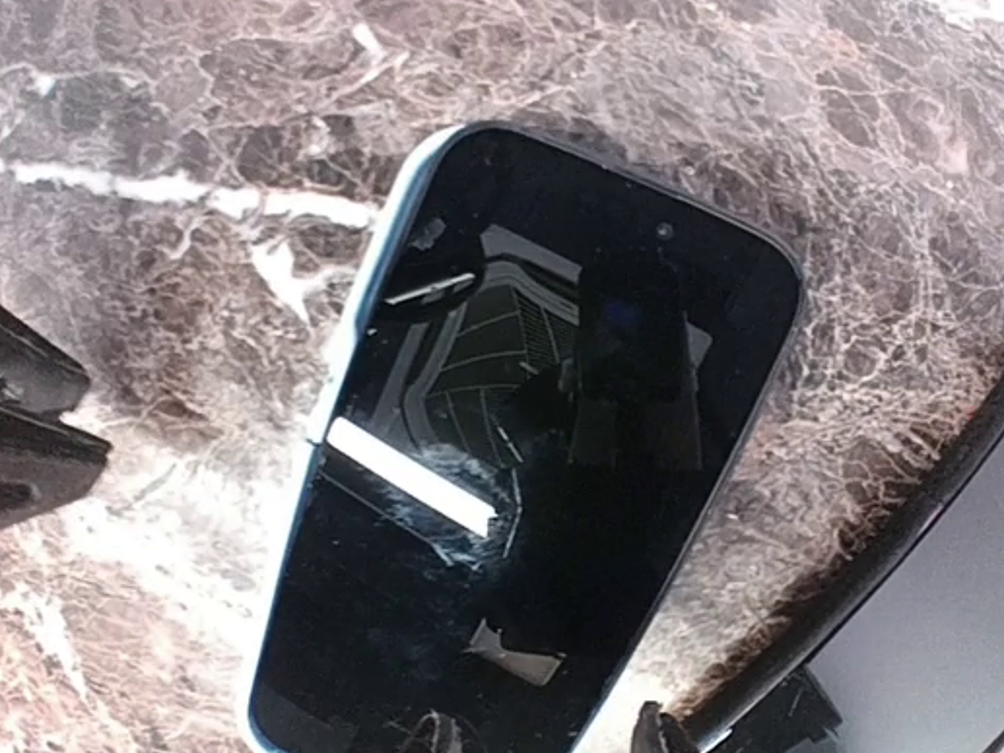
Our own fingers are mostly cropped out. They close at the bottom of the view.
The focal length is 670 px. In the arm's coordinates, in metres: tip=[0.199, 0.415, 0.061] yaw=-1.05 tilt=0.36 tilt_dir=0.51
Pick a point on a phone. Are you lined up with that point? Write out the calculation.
Phone: pixel (566, 332)
Spot straight below the gripper: (547, 658)
Offset right in the picture ≈ 0.004 m
Offset up in the picture ≈ 0.063 m
Picture right, in the arm's axes = (cos(yaw), sin(yaw)) = (cos(-1.05), sin(-1.05)) = (0.498, -0.867)
Picture up, in the arm's axes = (-sin(yaw), cos(yaw)) = (0.867, 0.498)
Move = offset right · picture right + offset up · picture up = 0.004 · (0.498, -0.867) + 0.063 · (0.867, 0.498) = (0.057, 0.028) m
New position = tip + move = (0.199, 0.415) + (0.057, 0.028) = (0.256, 0.443) m
Distance to move = √(0.057² + 0.028²) = 0.064 m
Lined up (within 0.02 m)? 0.064 ≥ 0.02, so no
